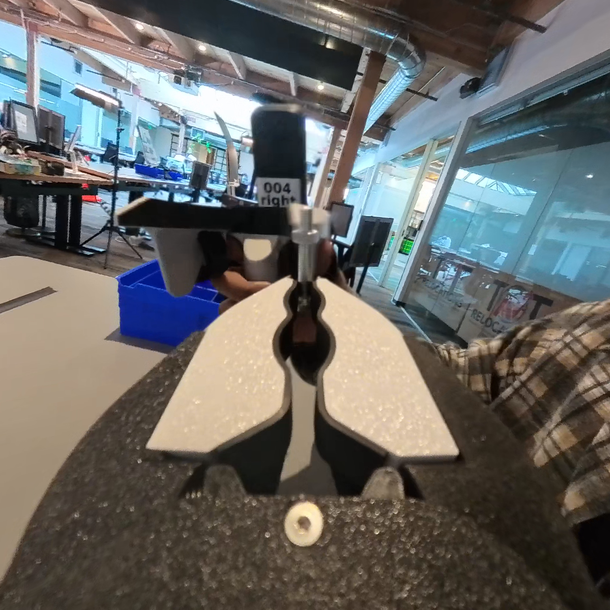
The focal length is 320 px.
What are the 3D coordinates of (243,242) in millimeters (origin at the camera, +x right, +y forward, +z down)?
(-47, 244, -48)

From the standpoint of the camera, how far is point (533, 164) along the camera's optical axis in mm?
3090

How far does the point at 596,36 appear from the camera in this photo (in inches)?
84.46

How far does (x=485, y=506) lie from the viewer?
2.19 inches

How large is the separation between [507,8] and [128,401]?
4587 mm

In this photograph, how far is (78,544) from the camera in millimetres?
50

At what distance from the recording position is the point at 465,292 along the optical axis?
11.458 feet

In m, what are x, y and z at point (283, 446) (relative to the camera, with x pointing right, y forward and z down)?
(-0.005, 0.076, 0.034)

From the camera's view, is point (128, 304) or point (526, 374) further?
point (128, 304)

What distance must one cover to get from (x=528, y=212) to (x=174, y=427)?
147.65 inches

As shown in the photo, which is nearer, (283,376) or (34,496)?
(283,376)

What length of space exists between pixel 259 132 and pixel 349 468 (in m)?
0.256

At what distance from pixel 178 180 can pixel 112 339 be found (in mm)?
4744

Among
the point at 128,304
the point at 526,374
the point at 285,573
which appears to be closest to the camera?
the point at 285,573

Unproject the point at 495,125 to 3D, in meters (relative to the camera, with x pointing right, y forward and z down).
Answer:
(2.091, 3.472, -1.967)

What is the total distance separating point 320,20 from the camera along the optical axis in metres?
3.126

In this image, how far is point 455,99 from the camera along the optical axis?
157.66 inches

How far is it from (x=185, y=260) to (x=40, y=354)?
385mm

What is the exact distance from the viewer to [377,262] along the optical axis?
2.025 m

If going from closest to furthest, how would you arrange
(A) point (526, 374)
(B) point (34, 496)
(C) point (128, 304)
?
(B) point (34, 496)
(A) point (526, 374)
(C) point (128, 304)

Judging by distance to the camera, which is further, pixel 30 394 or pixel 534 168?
pixel 534 168

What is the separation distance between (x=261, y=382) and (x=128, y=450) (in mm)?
30

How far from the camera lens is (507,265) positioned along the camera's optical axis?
306.8 centimetres
